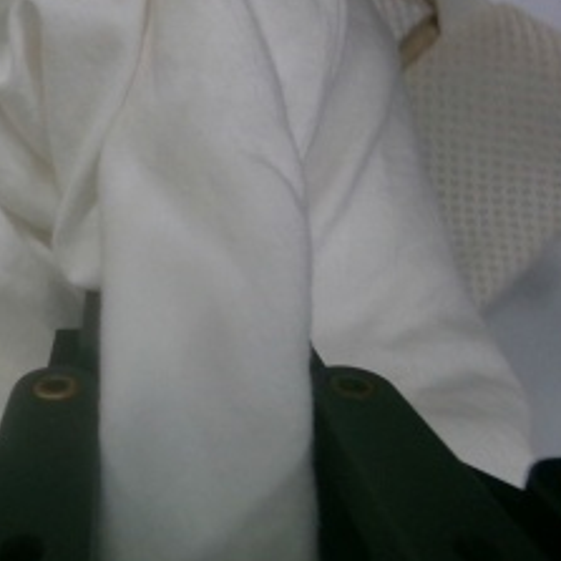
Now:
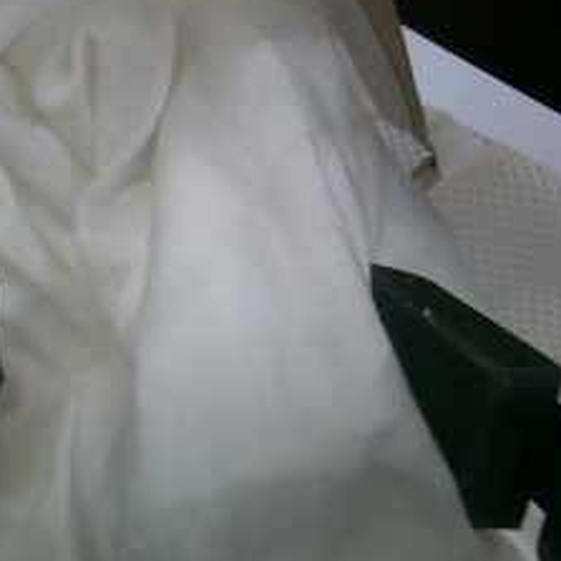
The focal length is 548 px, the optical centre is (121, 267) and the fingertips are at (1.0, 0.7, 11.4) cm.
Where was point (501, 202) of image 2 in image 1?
[508, 65]
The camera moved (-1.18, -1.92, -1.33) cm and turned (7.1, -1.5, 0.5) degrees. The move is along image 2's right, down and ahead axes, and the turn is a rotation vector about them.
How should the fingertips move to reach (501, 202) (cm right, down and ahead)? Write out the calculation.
Match in image 1: (508, 65)
Lens distortion: small
With the camera's turn undone = (508, 65) rotated by (-7.1, 1.5, -0.5) degrees = (513, 133)
Disparity in y = 133 - 202 = -69 px
Pixels from centre = 133 - 267 = -134 px
Depth = (focal length * move down - pixels from centre * move ahead) / disparity = (548 * (-1.92) - (-134) * (-1.33)) / (-69) = (-1052.16 - 178.22) / (-69) = -1230.38 / (-69) = 17.8 cm
Right of the camera ~ 12.5 cm
Down from the camera ~ -2.1 cm
Offset = (right, down, depth) - fingertips = (12.5, -2.1, 17.8) - (1.0, 0.7, 11.4) = (11.5, -2.8, 6.4) cm
If I closed now, would that point be between the fingertips? no
